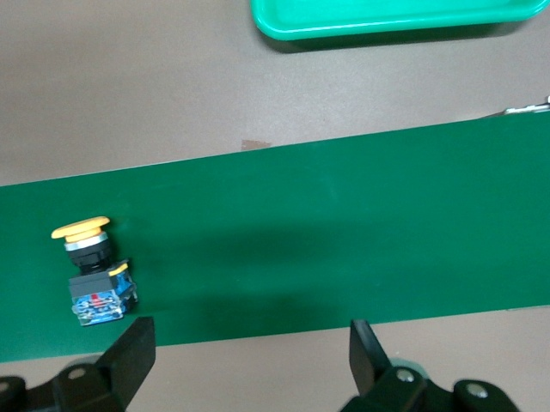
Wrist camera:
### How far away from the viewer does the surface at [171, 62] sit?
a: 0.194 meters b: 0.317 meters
b: 0.317 meters

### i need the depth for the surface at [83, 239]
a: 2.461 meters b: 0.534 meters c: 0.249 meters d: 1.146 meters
c: 0.249 meters

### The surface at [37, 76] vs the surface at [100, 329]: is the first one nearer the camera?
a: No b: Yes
a: No

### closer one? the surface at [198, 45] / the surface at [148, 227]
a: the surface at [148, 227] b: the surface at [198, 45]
a: the surface at [148, 227]

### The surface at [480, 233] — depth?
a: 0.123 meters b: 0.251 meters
b: 0.251 meters

